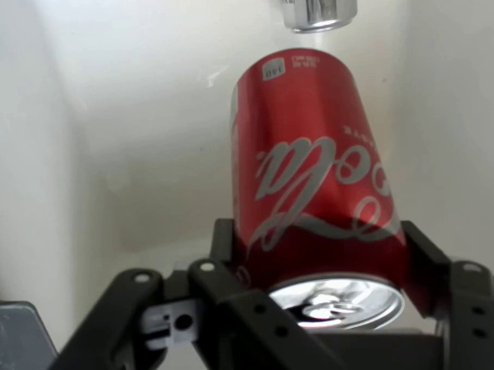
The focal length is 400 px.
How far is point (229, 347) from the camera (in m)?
0.101
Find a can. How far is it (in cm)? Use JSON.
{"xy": [320, 245], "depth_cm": 12.8}
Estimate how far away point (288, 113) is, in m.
0.157
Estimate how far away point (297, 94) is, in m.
0.162
